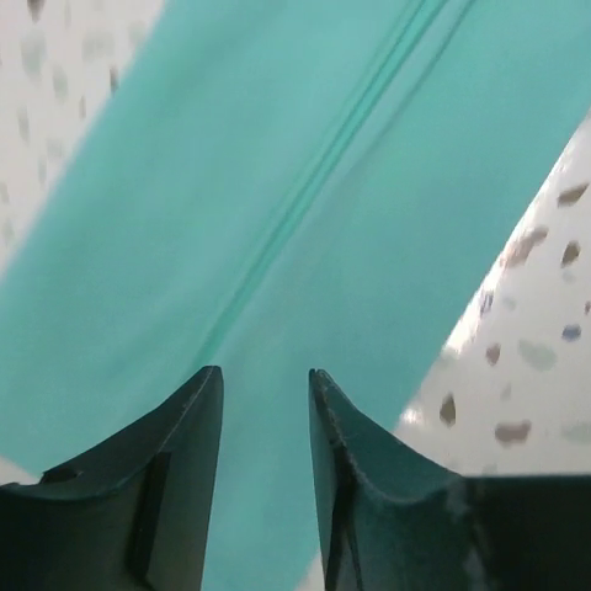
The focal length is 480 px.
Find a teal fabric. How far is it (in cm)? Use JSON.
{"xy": [292, 196], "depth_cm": 25.8}
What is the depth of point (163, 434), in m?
0.09
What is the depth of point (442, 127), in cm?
25.5
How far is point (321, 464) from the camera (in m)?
0.10
